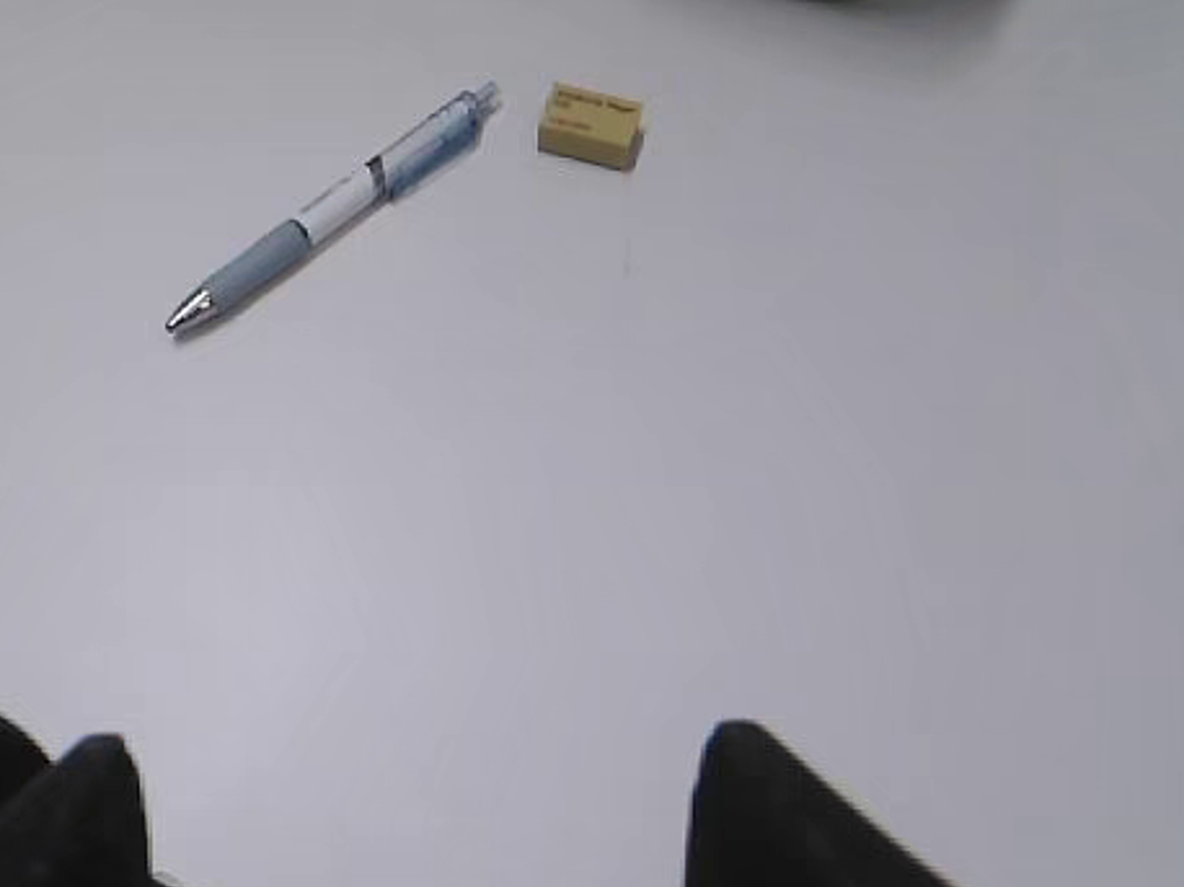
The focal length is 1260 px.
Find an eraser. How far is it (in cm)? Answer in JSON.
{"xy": [585, 125], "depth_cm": 42.5}
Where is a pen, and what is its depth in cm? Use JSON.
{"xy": [448, 130], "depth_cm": 42.6}
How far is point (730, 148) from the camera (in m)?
0.436
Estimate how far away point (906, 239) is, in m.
0.421
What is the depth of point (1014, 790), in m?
0.337
